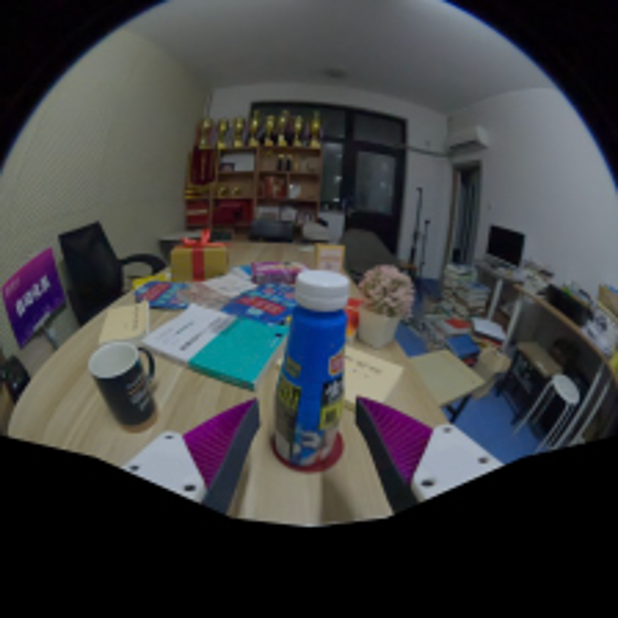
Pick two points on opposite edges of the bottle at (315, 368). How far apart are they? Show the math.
Physical span ≈ 4.8 cm
Edges: (281, 367), (342, 369)
Apparent span = √((342 - 281)² + (369 - 367)²) = 61 px
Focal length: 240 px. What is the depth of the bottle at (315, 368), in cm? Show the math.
Depth = focal length · physical span / apparent span = 240 · 4.8 / 61 = 18.9 cm
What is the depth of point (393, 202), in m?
3.194
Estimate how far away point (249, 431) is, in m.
0.120
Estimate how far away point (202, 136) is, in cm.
245.6
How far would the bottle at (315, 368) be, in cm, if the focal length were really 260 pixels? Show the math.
Depth = focal length · physical span / apparent span = 260 · 4.8 / 61 = 20.5 cm
